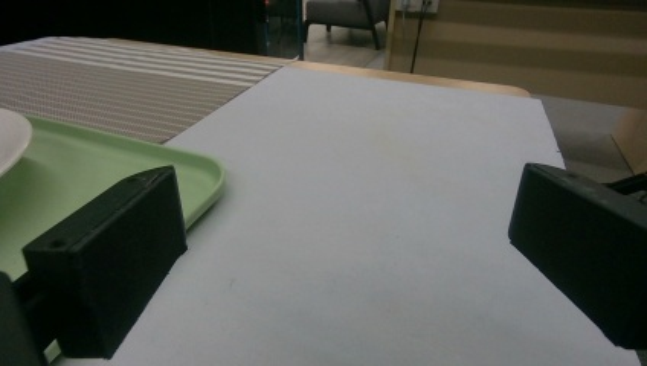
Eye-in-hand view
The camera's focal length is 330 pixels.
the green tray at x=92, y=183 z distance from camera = 9.2 inches
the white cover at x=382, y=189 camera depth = 9.2 inches
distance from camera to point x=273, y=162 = 10.4 inches
